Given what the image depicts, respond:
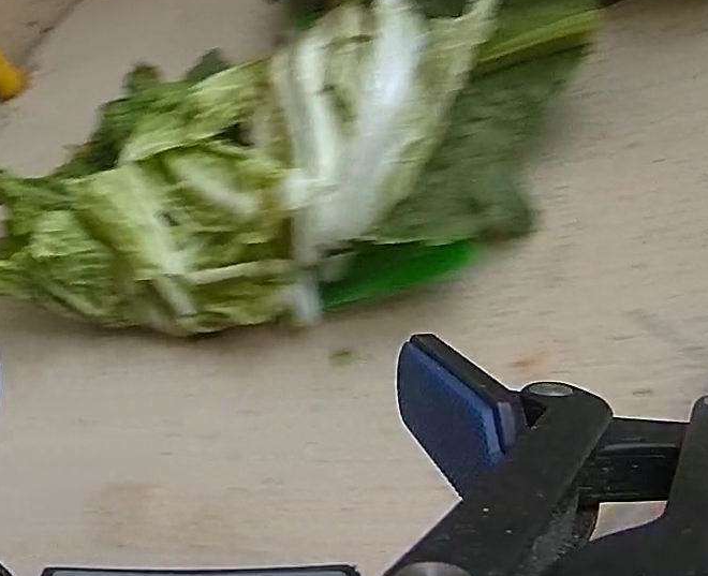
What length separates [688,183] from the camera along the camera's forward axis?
0.224m

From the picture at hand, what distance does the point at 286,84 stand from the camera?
275 millimetres

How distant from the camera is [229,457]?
244 millimetres

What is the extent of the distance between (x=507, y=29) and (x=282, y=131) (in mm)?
84

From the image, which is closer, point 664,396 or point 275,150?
point 664,396

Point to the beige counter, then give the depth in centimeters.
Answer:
(205, 468), 24.6 centimeters

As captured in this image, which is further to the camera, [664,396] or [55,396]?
[55,396]

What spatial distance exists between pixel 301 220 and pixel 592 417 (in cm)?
16.2

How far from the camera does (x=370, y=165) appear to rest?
0.249 m

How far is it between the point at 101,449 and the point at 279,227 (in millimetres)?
100

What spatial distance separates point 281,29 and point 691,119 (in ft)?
0.640

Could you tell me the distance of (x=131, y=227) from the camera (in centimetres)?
27.4

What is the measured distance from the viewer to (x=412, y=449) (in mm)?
221

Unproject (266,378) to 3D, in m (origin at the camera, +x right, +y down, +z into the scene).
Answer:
(-0.027, 0.029, 0.255)

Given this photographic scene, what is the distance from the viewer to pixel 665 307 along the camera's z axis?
20.9cm

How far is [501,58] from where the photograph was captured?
0.250 metres

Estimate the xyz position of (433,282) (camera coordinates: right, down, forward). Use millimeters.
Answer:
(24, -1, 246)

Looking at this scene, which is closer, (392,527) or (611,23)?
(392,527)
